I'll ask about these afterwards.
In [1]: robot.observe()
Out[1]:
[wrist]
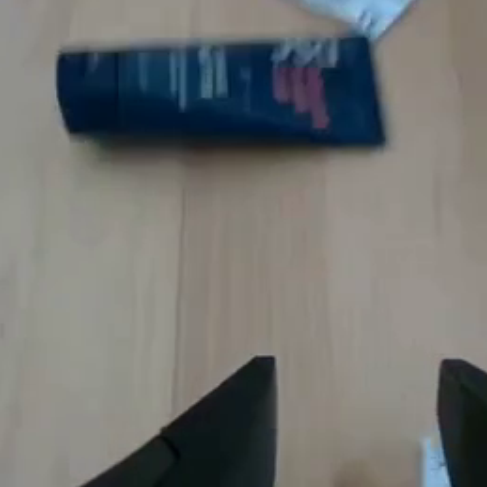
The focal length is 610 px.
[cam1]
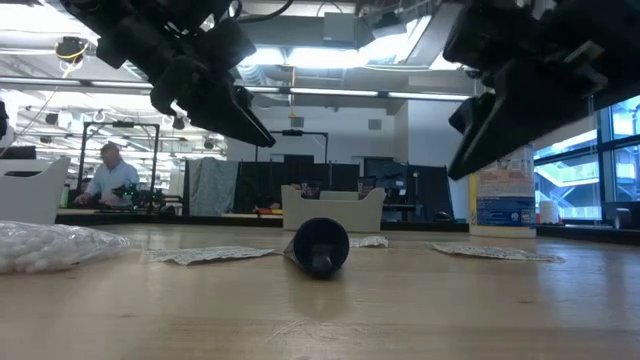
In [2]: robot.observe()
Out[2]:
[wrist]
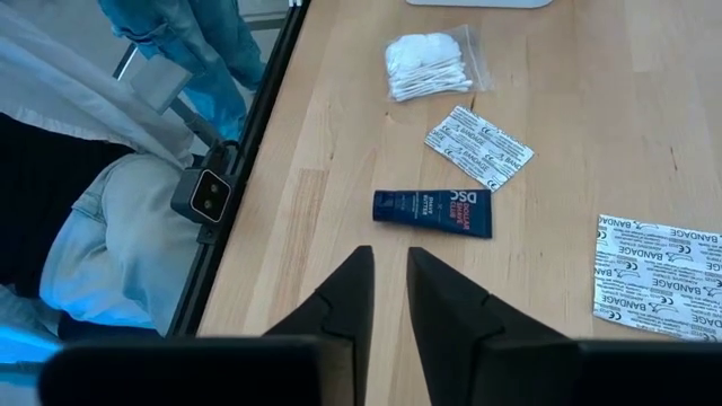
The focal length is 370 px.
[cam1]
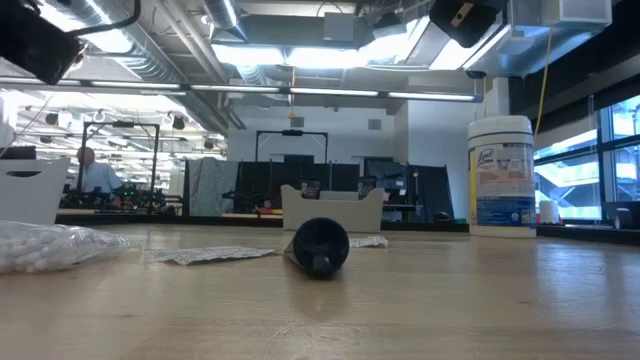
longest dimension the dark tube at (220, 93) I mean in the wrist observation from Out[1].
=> 10.2 cm
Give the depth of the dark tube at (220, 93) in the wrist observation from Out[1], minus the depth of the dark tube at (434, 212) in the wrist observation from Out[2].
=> -12.4 cm
